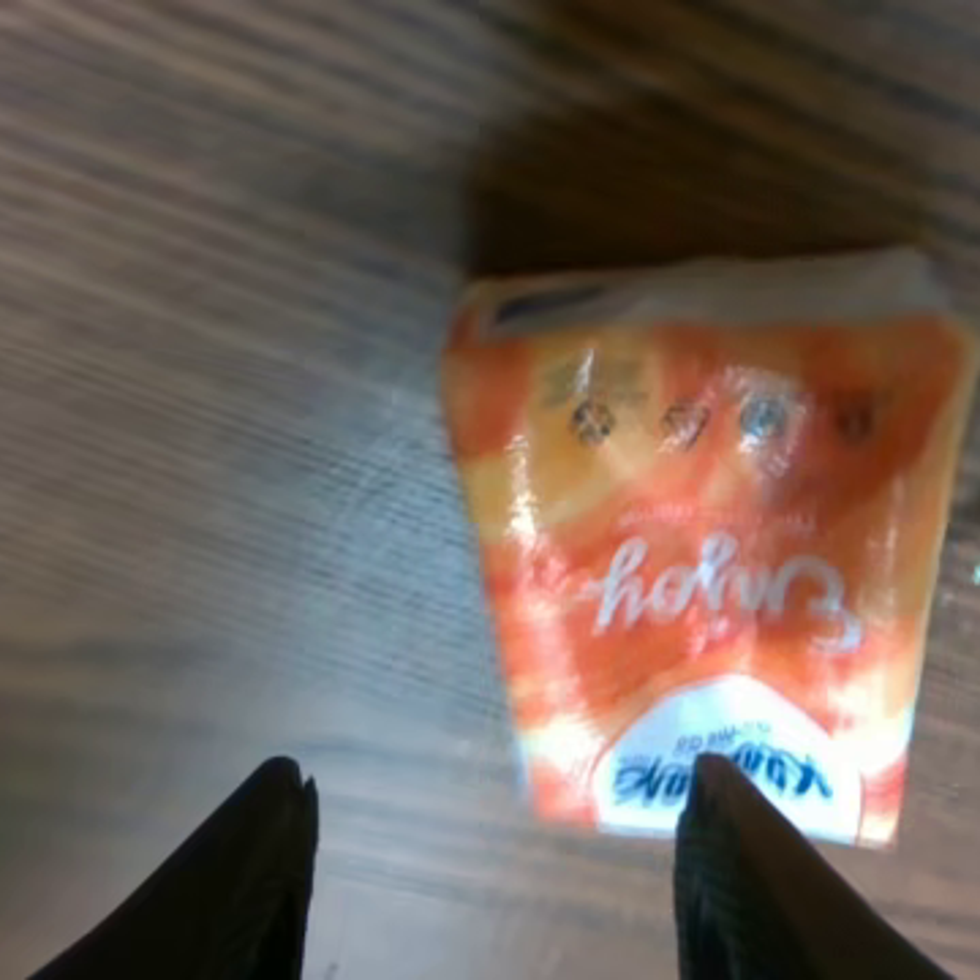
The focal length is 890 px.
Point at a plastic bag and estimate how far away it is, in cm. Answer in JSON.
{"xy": [711, 406], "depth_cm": 8.7}
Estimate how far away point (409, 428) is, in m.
0.124
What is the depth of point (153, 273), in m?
0.116
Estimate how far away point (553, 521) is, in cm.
9.7
